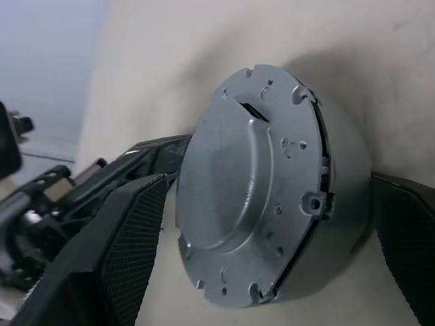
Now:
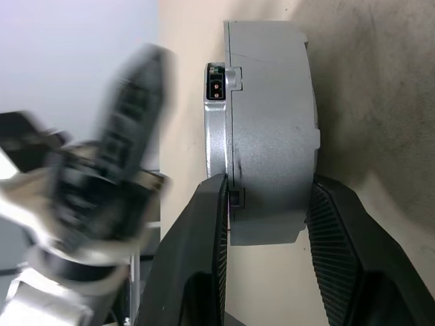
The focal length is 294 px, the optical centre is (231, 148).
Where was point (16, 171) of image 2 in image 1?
out of view
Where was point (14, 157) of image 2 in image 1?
out of view
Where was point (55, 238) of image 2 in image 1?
out of view
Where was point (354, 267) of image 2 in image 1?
on the gripper
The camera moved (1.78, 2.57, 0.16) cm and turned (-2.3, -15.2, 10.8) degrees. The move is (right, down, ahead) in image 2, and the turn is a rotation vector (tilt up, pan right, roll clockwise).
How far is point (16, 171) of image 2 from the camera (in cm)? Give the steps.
Same point in image 1: out of view, so can't triangulate
Depth by eye ≈ 14.8 cm
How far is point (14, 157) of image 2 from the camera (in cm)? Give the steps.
Same point in image 1: out of view, so can't triangulate
Depth by eye ≈ 15.1 cm
